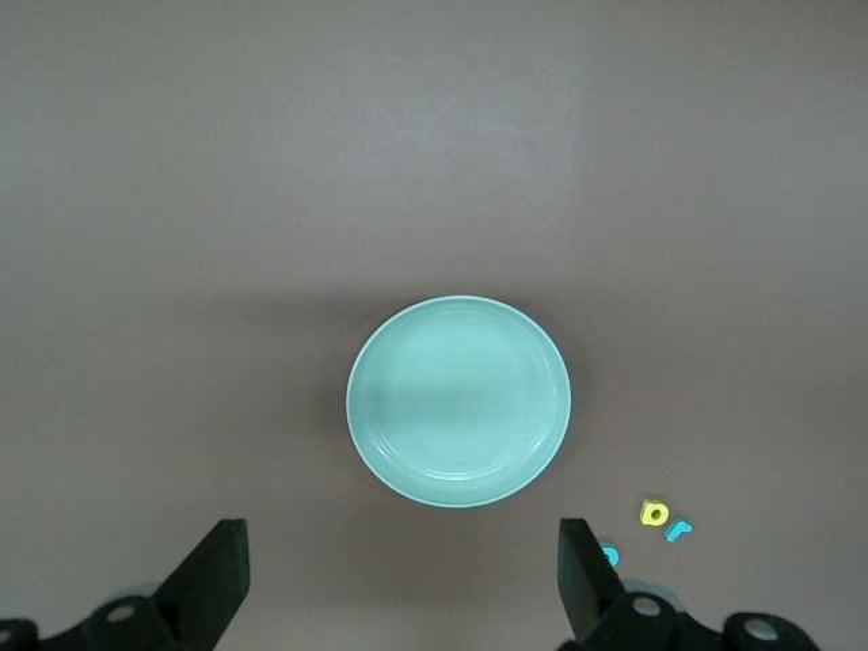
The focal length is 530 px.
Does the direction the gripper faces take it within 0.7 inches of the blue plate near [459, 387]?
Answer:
No
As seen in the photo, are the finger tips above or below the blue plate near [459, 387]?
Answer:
In the photo, the finger tips are below the blue plate near [459, 387].
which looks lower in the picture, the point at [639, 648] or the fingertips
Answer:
In the picture, the point at [639, 648] appears lower than the fingertips.
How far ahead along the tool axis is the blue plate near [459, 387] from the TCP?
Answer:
The gripper's remaining advance to be level with the blue plate near [459, 387] is 318 millimeters.
